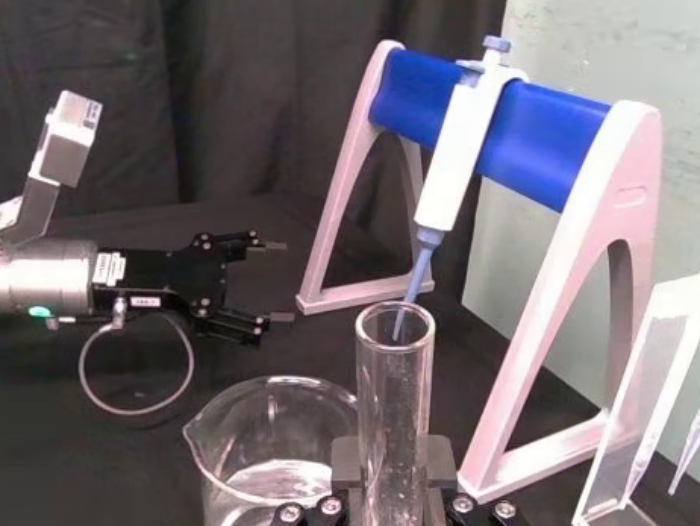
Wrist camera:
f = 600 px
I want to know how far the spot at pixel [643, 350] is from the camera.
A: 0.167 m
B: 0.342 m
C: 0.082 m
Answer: B: 0.342 m
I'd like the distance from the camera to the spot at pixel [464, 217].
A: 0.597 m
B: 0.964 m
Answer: B: 0.964 m
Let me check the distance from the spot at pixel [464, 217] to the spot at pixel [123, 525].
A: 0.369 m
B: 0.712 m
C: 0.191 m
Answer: B: 0.712 m
